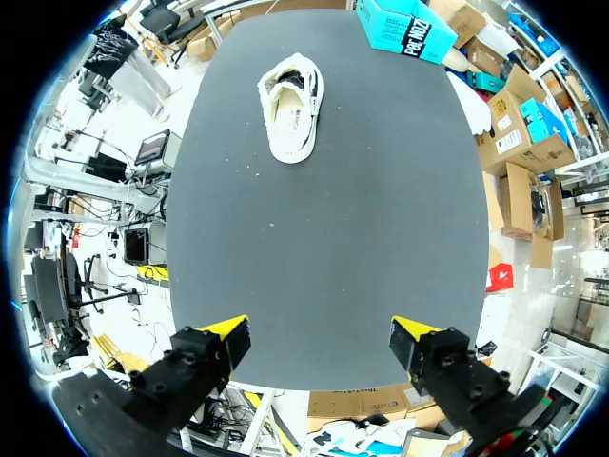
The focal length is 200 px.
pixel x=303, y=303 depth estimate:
32.6 centimeters
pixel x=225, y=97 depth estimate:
33.5 centimeters
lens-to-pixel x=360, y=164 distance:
32.5 centimeters
